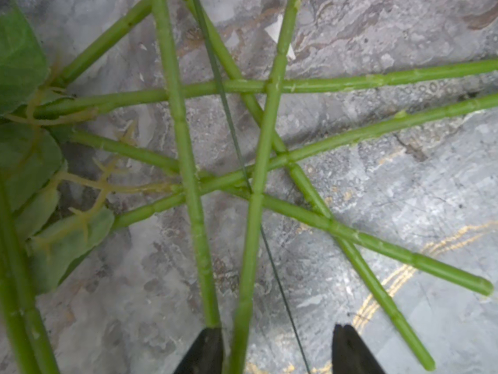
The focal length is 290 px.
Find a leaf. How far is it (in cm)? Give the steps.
Pixel: (61, 246)
Edges: (48, 226), (81, 258)
Apparent size = √((81 − 48)² + (258 − 226)²) = 46 px
Actual size ≈ 1.7 cm
Depth = focal length × actual size / apparent size = 290 × 1.7 / 46 = 10.7 cm
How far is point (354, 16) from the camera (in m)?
0.131
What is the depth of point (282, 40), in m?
0.125
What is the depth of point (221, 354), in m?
0.094
